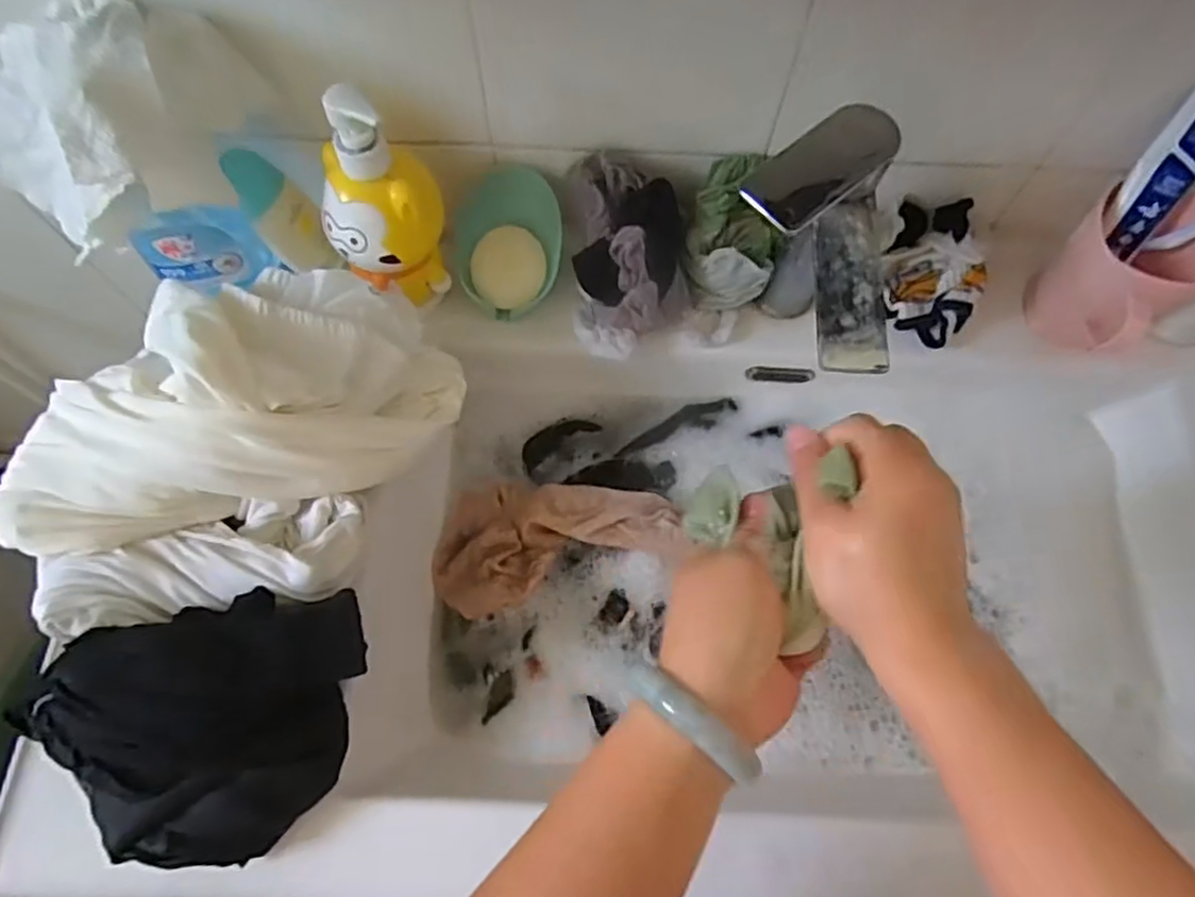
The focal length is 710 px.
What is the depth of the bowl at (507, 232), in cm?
56.0
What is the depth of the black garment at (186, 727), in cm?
40.3
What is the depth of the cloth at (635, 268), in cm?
53.2
